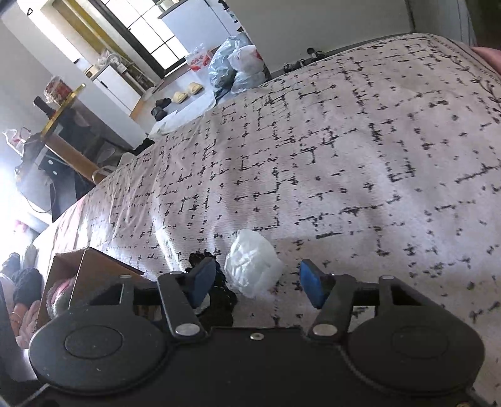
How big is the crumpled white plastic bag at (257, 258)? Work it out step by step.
Physical span: about 4.6 cm
Edges: (241, 293), (266, 239)
Span in pixels = sqrt((266 - 241)^2 + (293 - 239)^2) = 60 px
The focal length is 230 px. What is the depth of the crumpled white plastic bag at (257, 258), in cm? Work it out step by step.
Distance from the camera = focal length * physical span / span in pixels = 230 * 4.6 / 60 = 17.6 cm
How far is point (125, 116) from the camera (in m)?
1.544
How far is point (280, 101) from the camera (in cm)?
28.3
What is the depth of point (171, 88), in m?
2.205
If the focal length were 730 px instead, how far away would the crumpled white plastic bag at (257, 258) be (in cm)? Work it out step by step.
Distance from the camera = focal length * physical span / span in pixels = 730 * 4.6 / 60 = 56.0 cm
